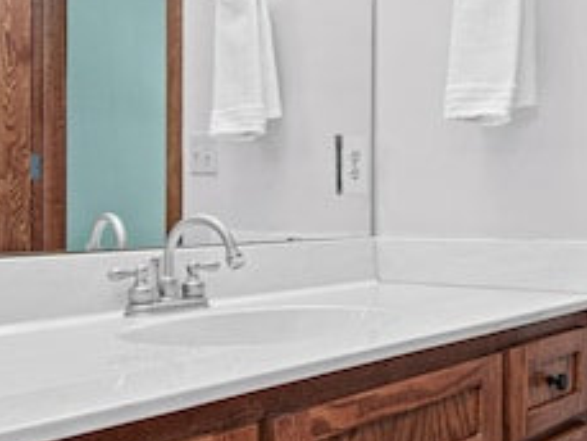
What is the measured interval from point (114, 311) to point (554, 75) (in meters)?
0.95

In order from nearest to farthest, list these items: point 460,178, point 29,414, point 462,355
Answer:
1. point 29,414
2. point 462,355
3. point 460,178

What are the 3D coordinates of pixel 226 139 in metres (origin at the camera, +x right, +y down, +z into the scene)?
(-0.13, -0.17, 1.84)

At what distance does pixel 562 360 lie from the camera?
5.00ft

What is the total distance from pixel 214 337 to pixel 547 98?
80cm

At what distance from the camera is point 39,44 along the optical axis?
56.6 inches

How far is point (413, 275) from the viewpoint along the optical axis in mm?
1946

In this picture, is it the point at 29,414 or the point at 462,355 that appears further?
the point at 462,355

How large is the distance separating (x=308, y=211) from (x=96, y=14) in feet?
2.14

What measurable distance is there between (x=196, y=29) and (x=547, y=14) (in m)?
0.72

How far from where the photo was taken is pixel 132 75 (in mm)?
1656

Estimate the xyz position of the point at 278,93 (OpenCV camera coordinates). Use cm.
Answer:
(-3, -29, 198)

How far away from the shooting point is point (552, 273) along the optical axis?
1663 mm

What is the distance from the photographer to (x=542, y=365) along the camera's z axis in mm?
1466

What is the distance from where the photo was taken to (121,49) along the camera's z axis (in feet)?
5.35

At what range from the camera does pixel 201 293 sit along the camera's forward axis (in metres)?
1.61

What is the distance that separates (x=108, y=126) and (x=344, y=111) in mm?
615

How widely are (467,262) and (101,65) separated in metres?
0.83

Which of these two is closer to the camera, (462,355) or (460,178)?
(462,355)

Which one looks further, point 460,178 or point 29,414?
point 460,178

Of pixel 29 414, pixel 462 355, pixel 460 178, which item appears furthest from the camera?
pixel 460 178

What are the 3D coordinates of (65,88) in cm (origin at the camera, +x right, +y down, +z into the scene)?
(-37, -22, 150)

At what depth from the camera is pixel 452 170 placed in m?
1.86
